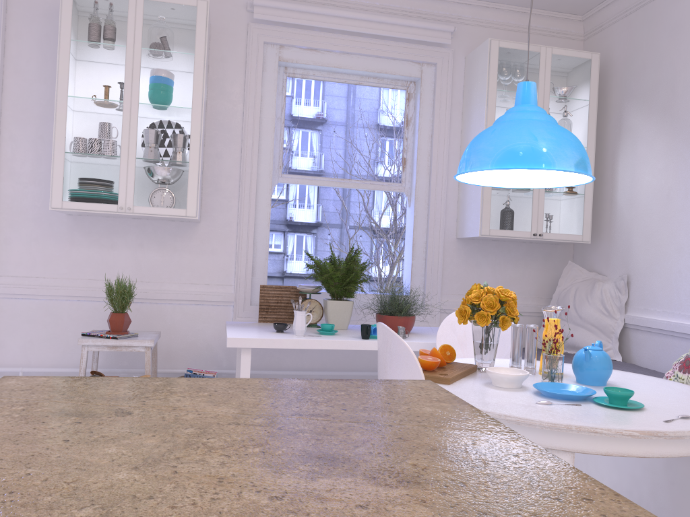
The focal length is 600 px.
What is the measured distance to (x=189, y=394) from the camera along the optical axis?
0.81 m

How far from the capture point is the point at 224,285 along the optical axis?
13.0 ft

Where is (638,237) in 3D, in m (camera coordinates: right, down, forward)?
(1.87, -0.14, 3.81)

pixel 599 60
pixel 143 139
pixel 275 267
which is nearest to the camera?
pixel 143 139

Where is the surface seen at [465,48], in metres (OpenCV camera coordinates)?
(0.87, -1.52, 4.31)

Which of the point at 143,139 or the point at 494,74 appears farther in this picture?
the point at 494,74

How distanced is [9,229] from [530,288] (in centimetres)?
356

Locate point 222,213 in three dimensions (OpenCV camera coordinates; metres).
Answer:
(-0.81, -0.30, 3.97)

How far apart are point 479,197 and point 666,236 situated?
113 centimetres

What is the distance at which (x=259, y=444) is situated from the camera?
2.01 feet

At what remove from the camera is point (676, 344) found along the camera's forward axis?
3.45m

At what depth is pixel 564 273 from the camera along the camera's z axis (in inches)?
168

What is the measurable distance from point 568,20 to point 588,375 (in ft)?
10.7

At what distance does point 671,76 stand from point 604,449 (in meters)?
2.87

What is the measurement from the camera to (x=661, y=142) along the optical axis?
3654mm

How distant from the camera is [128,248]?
152 inches

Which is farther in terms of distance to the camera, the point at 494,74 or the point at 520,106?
the point at 494,74

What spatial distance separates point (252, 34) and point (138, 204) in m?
1.41

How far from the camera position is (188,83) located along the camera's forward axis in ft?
11.6

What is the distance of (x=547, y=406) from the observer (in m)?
1.78

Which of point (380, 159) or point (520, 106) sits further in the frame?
point (380, 159)

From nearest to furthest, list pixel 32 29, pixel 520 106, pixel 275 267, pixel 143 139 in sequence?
1. pixel 520 106
2. pixel 143 139
3. pixel 32 29
4. pixel 275 267

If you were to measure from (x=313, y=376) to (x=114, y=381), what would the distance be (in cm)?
330
